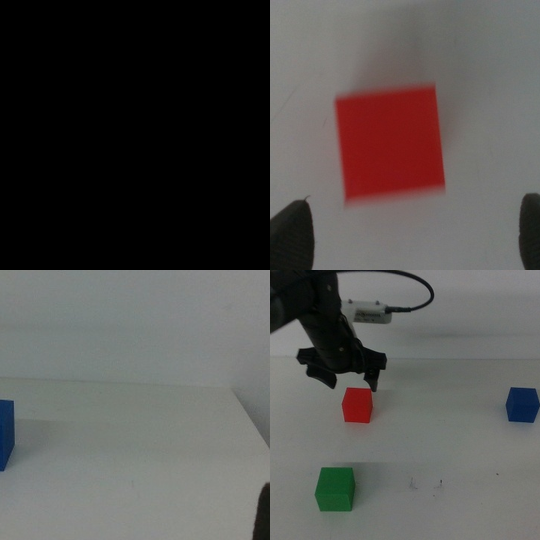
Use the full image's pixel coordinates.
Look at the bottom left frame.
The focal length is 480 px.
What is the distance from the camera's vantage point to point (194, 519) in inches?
16.33

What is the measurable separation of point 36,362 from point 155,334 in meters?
0.161

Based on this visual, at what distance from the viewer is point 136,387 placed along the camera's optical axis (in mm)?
654

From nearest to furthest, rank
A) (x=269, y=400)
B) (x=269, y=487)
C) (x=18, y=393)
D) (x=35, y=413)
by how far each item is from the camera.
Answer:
(x=269, y=487), (x=35, y=413), (x=18, y=393), (x=269, y=400)

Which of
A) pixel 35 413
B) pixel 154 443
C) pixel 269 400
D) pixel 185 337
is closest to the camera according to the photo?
pixel 154 443

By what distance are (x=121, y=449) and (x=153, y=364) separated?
17.9cm

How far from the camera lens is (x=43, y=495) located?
418 millimetres

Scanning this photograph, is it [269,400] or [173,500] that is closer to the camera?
[173,500]

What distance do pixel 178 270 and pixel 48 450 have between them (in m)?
0.275

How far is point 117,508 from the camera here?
415 mm

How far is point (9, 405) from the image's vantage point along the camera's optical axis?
46.0 cm

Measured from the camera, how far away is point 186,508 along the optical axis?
1.402 ft

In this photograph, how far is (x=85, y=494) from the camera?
1.401 feet

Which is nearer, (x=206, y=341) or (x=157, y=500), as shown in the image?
(x=157, y=500)

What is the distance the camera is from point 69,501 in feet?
1.365

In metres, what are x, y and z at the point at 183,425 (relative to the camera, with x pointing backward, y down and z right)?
(-0.568, 0.024, 0.055)

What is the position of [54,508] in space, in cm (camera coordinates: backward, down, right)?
(-40.5, 8.8, -6.8)

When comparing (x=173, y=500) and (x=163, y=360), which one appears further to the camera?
(x=163, y=360)

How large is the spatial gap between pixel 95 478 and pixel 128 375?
0.230m

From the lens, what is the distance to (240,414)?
1.995ft

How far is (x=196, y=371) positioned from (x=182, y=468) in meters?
0.209

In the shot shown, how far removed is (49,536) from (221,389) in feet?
1.229

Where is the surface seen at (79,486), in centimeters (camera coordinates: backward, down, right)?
(-43.7, 7.4, -5.1)
